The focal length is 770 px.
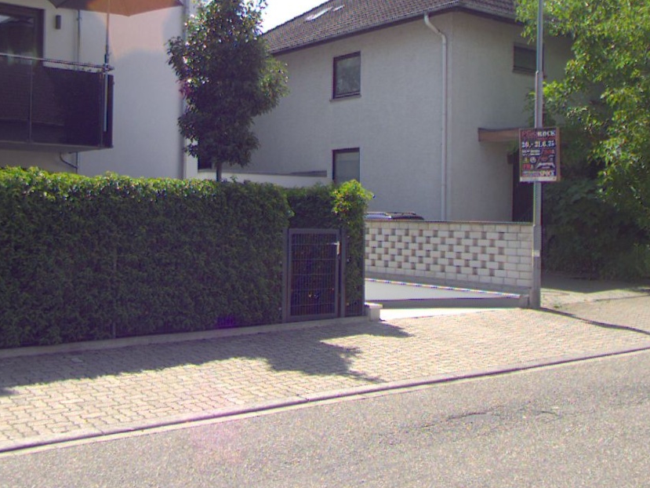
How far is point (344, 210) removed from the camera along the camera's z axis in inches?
443

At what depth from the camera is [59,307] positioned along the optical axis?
8.25m

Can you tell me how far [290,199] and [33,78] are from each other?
14.2 feet

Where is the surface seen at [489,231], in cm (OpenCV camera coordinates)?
(287, -22, 1446)

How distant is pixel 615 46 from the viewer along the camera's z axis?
1818cm

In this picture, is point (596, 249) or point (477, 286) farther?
point (596, 249)

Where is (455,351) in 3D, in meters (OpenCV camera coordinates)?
(1.45, 1.17, 9.29)

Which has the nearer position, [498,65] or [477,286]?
[477,286]

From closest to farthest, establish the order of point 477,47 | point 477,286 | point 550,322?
1. point 550,322
2. point 477,286
3. point 477,47

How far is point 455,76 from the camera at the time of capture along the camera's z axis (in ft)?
67.7

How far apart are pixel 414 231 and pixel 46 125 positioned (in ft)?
24.6

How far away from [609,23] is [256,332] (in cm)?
1134

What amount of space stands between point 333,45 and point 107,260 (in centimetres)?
1631

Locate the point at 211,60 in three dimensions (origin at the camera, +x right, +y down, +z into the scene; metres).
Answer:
(-1.57, -2.43, 10.42)

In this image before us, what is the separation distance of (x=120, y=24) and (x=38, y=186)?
22.8ft

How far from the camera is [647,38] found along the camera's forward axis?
1732 cm

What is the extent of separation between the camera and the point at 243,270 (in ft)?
33.1

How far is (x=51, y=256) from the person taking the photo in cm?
822

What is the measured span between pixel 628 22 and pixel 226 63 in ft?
33.7

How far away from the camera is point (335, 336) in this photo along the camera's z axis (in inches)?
378

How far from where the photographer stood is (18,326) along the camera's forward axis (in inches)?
314

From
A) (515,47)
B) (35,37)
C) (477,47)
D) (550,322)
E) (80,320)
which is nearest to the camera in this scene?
(80,320)
